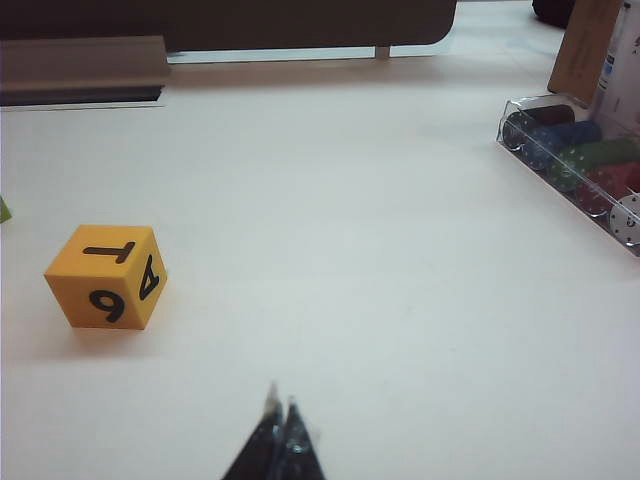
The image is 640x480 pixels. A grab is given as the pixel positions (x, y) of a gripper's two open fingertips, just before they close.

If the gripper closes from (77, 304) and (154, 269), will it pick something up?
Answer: No

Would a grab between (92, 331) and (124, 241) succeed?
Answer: Yes

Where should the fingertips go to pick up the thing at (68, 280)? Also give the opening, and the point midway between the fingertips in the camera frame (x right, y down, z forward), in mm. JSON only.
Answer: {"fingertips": [[49, 318], [176, 257]], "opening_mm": 87, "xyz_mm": [-143, 33, 312]}

